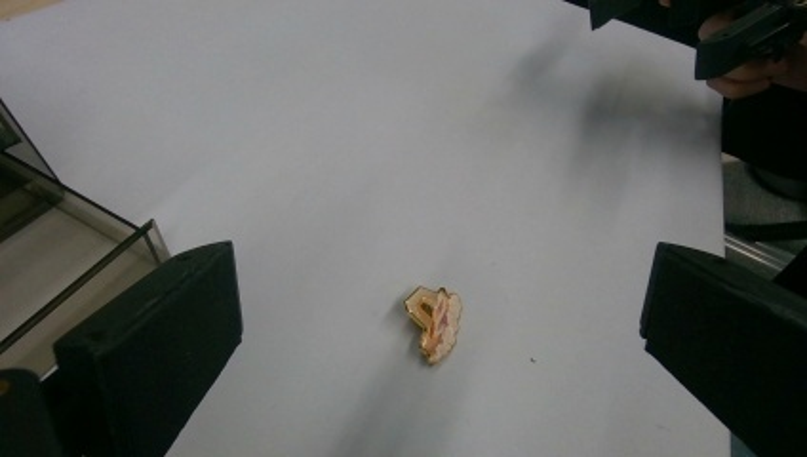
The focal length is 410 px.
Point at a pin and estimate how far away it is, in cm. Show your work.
Position in the image: (433, 307)
Edge pixels: (428, 290), (450, 351)
Span in the image = √((450 − 428)² + (351 − 290)²) = 65 px
Physical span ≈ 3.0 cm
Depth = focal length × physical span ÷ span in the image = 410 × 3.0 ÷ 65 = 18.9 cm
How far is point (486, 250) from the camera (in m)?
0.236
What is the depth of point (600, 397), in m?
0.193
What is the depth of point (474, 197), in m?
0.259
